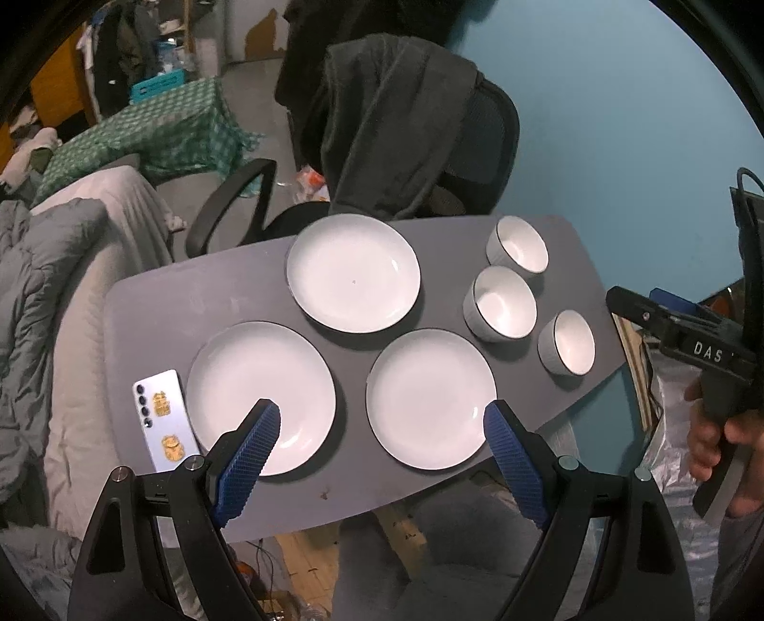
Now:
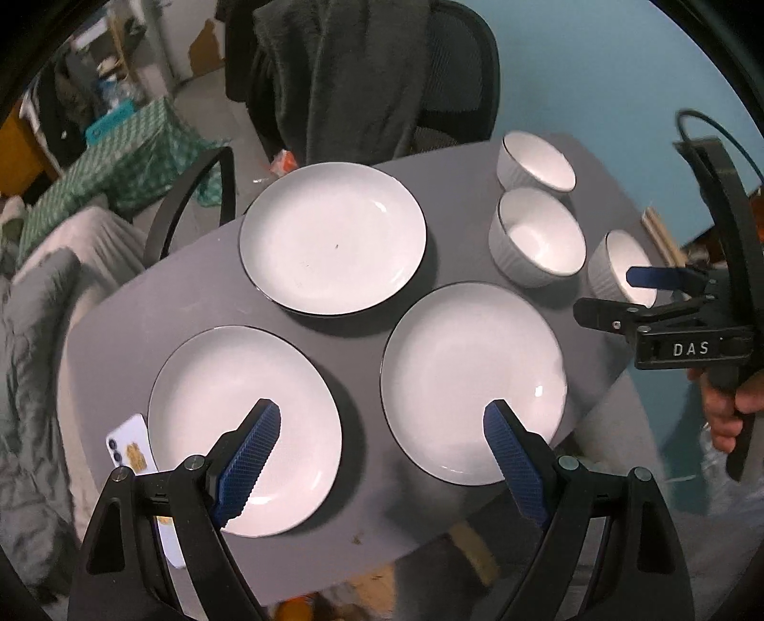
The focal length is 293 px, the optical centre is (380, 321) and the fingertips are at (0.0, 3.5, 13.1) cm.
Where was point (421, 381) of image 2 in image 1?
[394, 391]
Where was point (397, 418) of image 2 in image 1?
[374, 413]
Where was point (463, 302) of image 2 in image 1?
[434, 342]
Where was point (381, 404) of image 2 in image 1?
[364, 401]
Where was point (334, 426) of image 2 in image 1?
[329, 410]
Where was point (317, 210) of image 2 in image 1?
[347, 251]
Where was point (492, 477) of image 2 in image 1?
[433, 466]
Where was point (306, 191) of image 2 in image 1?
[343, 234]
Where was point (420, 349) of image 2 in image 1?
[398, 369]
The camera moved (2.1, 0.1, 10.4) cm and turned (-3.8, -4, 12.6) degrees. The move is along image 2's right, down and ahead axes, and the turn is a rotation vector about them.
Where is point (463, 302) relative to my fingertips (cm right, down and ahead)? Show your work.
Same point in image 1: (434, 342)
Lens distortion: small
Without the rotation = (434, 342) rotated by (3.8, 4, -12.6) degrees = (456, 308)
Parallax in x = 456 - 463 = -7 px, too small to triangulate
Depth ≈ 24.7 cm
Right of the camera ≈ 7.2 cm
Down from the camera ≈ -1.7 cm
Offset = (right, down, depth) - fingertips = (7.2, -1.7, 24.7) - (0.0, 3.5, 13.1) = (7.2, -5.2, 11.6) cm
Between the fingers? no
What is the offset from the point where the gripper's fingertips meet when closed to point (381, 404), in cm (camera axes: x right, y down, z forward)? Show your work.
Same point in image 1: (364, 401)
Lens distortion: small
Without the rotation = (364, 401) rotated by (3.8, 4, -12.6) degrees = (400, 380)
Parallax in y = 380 - 404 = -24 px
Pixels from centre = 380 - 321 = 59 px
Depth = (focal length × move down - pixels from centre × move ahead) / parallax = (293 × 0.1 - 59 × 10.4) / (-24) = (29.3 - 613.6) / (-24) = -584.3 / (-24) = 24.3 cm
Right of the camera ≈ 0.1 cm
Down from the camera ≈ 7.1 cm
Offset = (right, down, depth) - fingertips = (0.1, 7.1, 24.3) - (0.0, 3.5, 13.1) = (0.1, 3.6, 11.2) cm
Between the fingers? no
